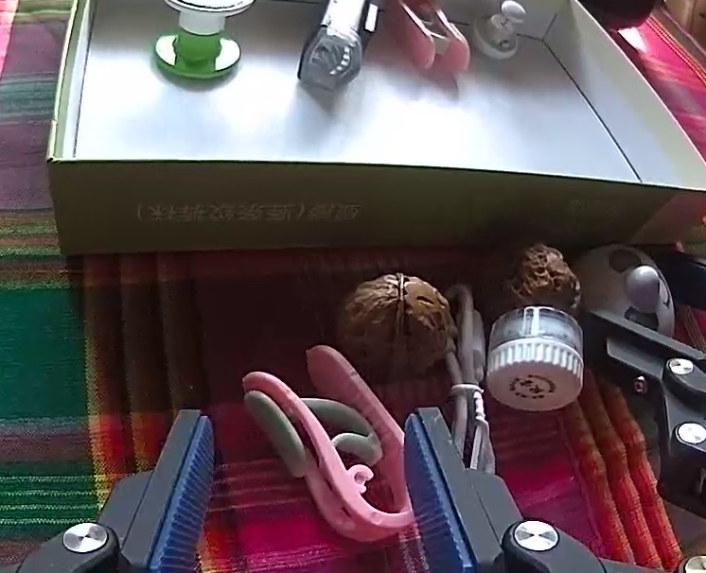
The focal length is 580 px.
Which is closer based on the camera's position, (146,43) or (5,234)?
(5,234)

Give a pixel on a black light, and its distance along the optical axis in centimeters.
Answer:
[341, 37], 19.3 centimeters

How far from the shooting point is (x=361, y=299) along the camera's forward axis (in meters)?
0.136

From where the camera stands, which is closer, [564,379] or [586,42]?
[564,379]

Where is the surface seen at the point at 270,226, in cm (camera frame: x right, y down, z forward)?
(-2.2, -1.6, 15.4)

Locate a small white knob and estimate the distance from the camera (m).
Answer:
[500, 29], 0.248 m

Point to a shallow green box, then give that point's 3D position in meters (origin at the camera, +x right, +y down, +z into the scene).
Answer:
(374, 206), at (0.006, -0.021, 0.156)

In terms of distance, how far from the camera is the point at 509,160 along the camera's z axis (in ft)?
0.725

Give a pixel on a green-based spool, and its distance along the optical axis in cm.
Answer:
[202,11], 17.0 cm

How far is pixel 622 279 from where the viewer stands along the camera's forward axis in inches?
6.89

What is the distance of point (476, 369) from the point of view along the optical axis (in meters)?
0.149

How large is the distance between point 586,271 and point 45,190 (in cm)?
17.3

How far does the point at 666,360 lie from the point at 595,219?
0.201ft

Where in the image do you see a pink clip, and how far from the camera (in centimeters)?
[430,22], 24.0 centimeters

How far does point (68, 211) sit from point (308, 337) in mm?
70

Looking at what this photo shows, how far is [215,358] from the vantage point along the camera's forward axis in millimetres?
143

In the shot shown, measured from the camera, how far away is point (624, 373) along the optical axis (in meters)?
0.152

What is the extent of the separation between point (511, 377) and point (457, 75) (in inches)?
6.05

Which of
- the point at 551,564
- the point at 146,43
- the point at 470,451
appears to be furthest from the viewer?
the point at 146,43

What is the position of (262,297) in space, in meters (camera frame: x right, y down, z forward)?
(-0.024, 0.003, 0.156)

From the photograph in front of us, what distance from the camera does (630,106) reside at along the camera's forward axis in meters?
0.243

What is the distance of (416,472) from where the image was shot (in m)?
0.104
